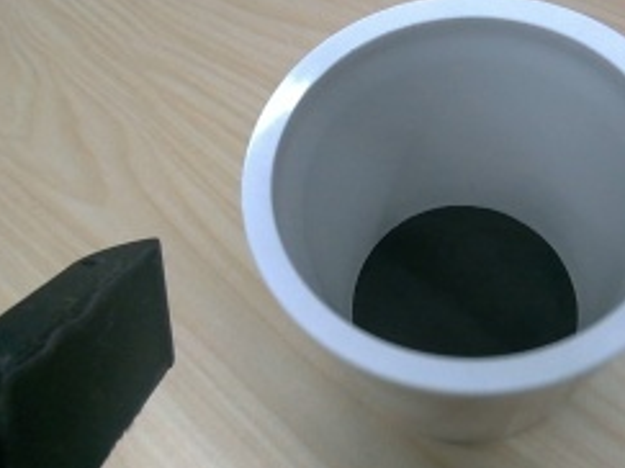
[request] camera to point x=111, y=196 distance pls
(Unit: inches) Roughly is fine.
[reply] 9 inches
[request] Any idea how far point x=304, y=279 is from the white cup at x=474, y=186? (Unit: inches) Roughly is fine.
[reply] 3 inches
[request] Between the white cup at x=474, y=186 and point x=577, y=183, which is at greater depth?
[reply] the white cup at x=474, y=186
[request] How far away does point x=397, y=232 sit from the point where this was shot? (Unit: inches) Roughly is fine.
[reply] 7 inches
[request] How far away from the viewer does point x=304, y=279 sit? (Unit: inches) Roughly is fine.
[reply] 4 inches
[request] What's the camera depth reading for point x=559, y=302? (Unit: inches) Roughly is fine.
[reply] 6 inches
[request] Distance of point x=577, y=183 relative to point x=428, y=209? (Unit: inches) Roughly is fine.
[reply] 2 inches
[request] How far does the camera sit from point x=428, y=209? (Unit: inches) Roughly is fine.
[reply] 7 inches
